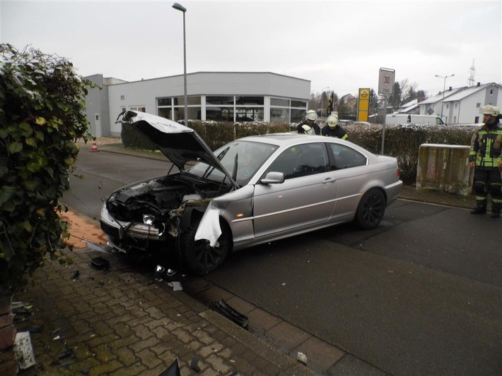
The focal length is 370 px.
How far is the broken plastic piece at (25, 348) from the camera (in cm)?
256.6
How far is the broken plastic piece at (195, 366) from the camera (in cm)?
259.6
